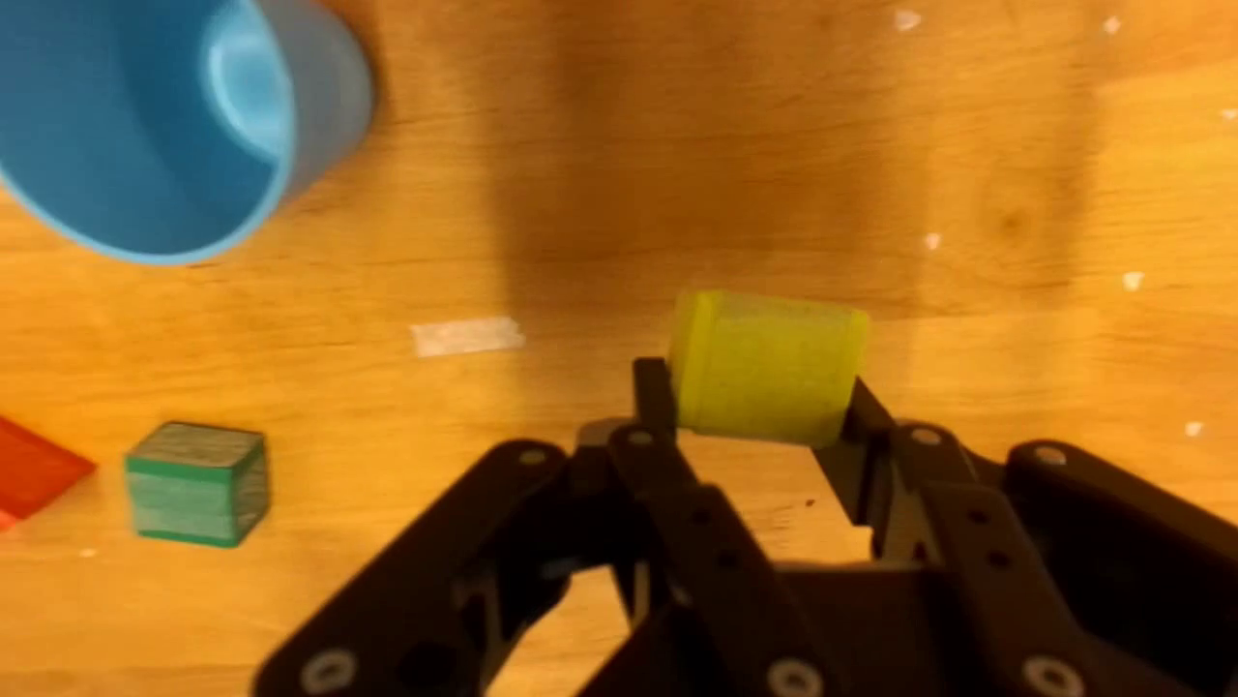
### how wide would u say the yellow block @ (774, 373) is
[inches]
1.5 inches.

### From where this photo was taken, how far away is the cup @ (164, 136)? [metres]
0.229 metres.

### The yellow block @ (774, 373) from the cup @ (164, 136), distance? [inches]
8.3 inches.

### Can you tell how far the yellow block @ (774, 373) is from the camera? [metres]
0.143 metres.

